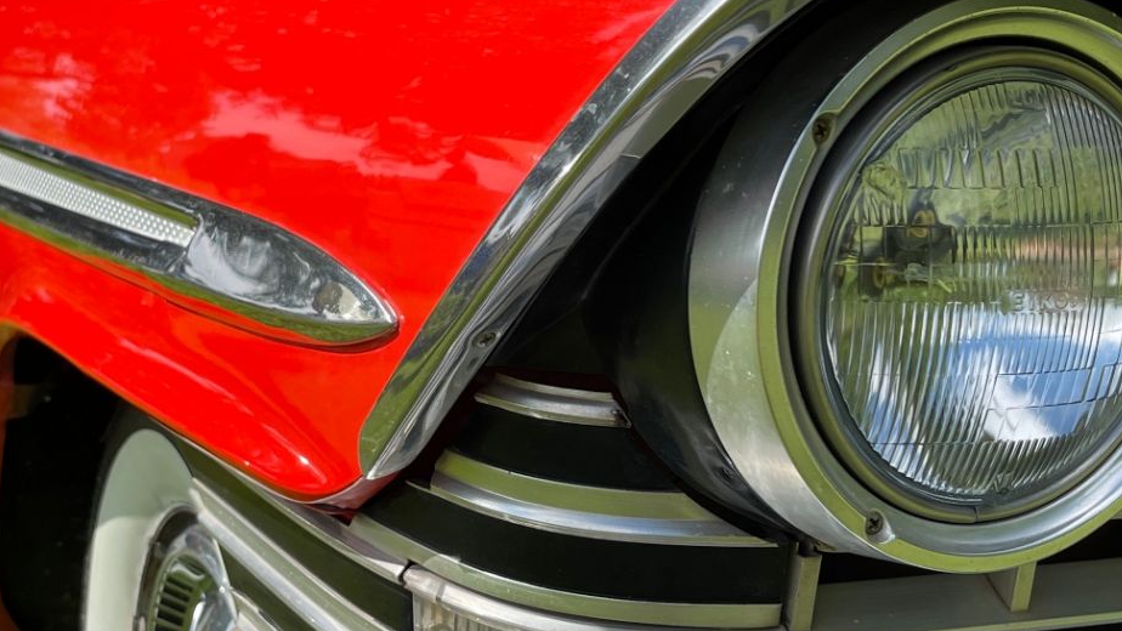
the headlight lens at pixel column 990, row 286 z-depth:
70 centimetres.
